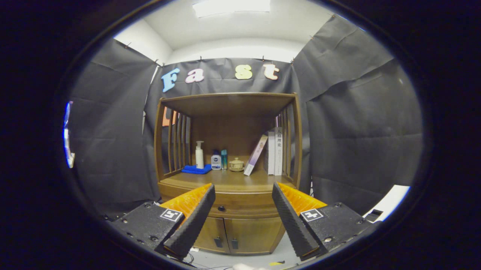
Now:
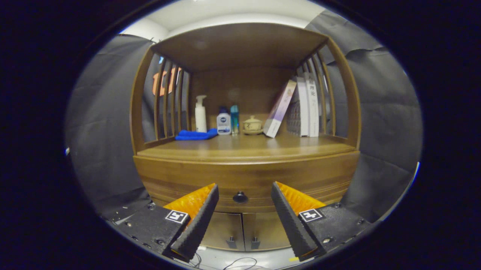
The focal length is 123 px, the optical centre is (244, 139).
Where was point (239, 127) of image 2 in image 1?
[227, 165]
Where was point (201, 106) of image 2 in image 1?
[200, 148]
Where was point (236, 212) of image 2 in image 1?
[221, 217]
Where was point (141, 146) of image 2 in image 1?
[162, 176]
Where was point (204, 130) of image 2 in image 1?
[202, 167]
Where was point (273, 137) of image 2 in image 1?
[248, 175]
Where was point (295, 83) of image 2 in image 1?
[266, 137]
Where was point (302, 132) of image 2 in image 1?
[269, 172]
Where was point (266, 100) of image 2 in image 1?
[248, 145]
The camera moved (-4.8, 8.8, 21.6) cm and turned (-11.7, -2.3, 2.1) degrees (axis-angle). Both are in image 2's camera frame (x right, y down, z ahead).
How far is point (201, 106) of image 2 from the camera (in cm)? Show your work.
Match in image 1: (200, 148)
Lens distortion: too large to triangulate
Estimated depth ≈ 48.7 cm
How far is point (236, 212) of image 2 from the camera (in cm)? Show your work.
Match in image 1: (221, 217)
Lens distortion: too large to triangulate
Estimated depth ≈ 21.6 cm
